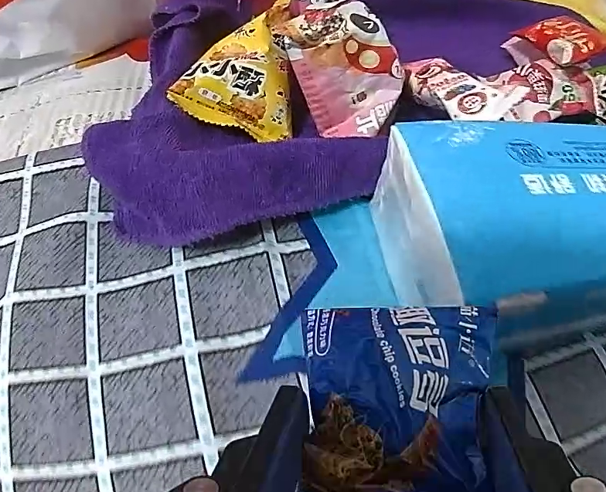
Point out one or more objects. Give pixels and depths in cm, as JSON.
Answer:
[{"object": "blue cookie packet", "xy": [394, 405], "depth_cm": 11.0}]

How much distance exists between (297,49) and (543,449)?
20.4cm

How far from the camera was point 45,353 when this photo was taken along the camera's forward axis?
0.577ft

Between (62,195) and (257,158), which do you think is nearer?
(257,158)

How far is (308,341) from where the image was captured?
4.88 inches

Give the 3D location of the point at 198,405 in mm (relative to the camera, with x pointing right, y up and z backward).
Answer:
(-40, -57, -166)

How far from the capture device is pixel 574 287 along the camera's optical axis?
13.6 cm

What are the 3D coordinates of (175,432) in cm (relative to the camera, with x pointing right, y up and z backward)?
(-4.8, -6.6, -15.9)

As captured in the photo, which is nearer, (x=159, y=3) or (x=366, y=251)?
(x=366, y=251)

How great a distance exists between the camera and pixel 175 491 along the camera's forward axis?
0.076 meters

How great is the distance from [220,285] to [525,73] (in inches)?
8.81

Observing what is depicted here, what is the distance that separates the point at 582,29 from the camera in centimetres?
25.4

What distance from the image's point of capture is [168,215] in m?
0.200

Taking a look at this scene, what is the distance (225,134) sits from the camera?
223 millimetres

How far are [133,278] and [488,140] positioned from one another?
158 mm

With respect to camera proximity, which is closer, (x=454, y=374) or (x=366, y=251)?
(x=454, y=374)

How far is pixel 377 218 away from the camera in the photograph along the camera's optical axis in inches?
8.28

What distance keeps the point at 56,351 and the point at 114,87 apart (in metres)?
0.193
